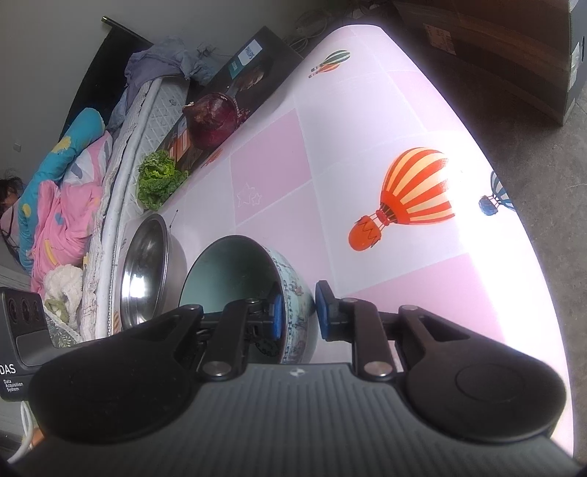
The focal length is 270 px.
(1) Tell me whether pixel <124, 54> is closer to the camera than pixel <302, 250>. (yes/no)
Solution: no
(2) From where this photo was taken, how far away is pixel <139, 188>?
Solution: 523 mm
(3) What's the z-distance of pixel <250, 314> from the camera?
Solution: 94 mm
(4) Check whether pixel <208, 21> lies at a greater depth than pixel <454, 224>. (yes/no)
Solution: yes
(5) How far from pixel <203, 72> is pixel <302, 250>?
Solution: 1507 mm
